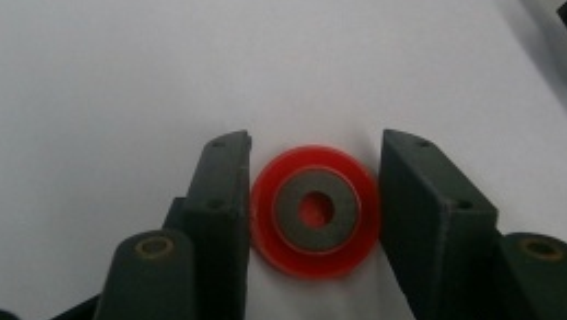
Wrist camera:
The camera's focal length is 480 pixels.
<question>Range to the spot at (230,213), in cm? Tell me briefly.</question>
<answer>About 7.0 cm.</answer>
<question>From where this photo was taken, how far away is the small red disc seen at (314,211), in cm? Answer in a sentence.</question>
<answer>I'd estimate 10.6 cm.</answer>
<question>What's the z-distance of the spot at (454,257) from the camera, in cm? Tell me briefly.</question>
<answer>Approximately 7.1 cm.</answer>
<question>What's the range from the camera to the spot at (40,53), in cm? Tell me briefly.</question>
<answer>Somewhere near 12.3 cm.</answer>
